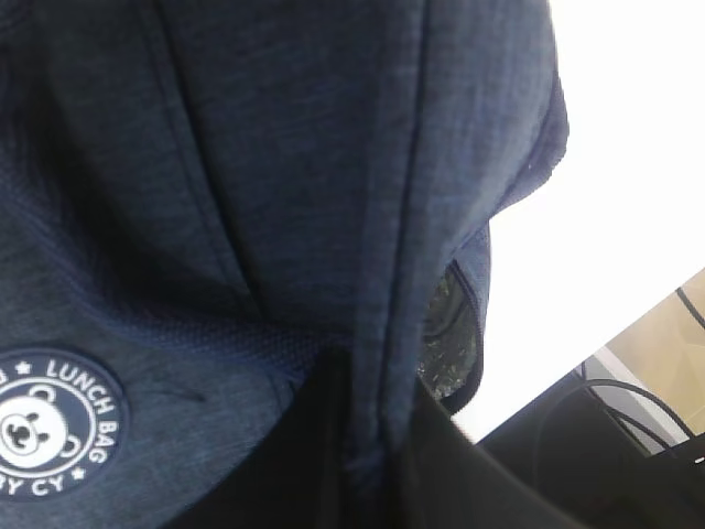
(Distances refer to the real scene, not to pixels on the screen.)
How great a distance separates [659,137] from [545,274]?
0.338 ft

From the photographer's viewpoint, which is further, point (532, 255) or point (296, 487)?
point (532, 255)

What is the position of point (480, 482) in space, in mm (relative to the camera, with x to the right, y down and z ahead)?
(17, 30, 71)

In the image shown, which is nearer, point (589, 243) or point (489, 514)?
point (489, 514)

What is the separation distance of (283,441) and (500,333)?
258 millimetres

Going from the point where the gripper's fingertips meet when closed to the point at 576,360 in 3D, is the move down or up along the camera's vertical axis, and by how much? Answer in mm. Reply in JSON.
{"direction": "down", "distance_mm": 40}

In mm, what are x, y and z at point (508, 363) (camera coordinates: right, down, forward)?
(94, 70, 327)

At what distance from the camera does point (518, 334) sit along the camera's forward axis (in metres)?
0.324

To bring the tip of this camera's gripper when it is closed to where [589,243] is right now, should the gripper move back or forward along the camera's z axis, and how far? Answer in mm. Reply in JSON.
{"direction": "forward", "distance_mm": 202}

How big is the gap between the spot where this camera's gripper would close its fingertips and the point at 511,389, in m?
0.239

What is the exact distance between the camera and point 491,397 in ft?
1.081

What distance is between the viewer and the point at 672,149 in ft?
1.059

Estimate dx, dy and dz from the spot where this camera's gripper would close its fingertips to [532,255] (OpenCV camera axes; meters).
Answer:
(0.101, -0.027, 0.192)

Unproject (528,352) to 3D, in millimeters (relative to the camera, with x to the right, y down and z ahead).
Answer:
(106, 64, 329)

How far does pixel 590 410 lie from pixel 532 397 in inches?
8.02

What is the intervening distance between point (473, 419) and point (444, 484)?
0.906ft

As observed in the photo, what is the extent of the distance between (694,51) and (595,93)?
0.068 meters

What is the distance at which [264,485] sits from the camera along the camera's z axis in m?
0.070

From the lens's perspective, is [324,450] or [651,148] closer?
[324,450]

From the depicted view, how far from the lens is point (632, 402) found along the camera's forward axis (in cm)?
54.5

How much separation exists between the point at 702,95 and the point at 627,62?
0.194 ft

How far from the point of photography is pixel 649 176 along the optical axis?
323 millimetres

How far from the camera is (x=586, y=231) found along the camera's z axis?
32.0 cm

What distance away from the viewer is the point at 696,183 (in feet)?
1.099

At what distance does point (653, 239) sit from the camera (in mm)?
336
